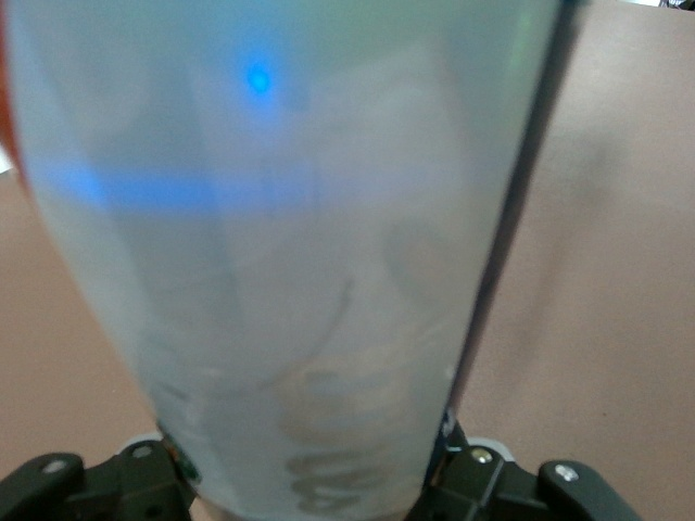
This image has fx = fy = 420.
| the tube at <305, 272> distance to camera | 0.099 m |
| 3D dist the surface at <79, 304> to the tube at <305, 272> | 0.221 m |
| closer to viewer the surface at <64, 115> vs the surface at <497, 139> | the surface at <64, 115> |
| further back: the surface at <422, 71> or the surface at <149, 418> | the surface at <149, 418> |
